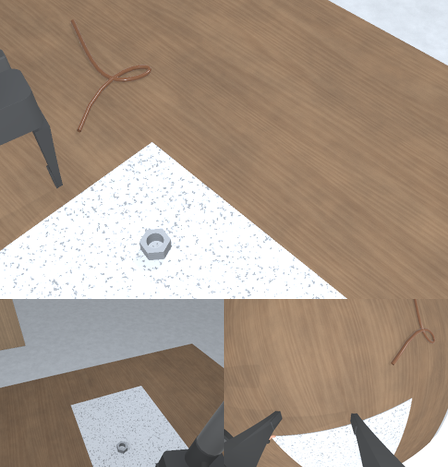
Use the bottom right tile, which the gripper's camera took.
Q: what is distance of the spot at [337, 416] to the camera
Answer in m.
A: roughly 0.119 metres
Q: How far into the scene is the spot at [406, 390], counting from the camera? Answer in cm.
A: roughly 12.1 centimetres
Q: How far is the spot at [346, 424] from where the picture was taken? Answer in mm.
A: roughly 126 millimetres
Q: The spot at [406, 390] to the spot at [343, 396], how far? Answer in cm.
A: roughly 10.1 centimetres
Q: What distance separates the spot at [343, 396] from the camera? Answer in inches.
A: roughly 4.3 inches
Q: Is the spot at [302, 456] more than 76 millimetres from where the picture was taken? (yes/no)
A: yes
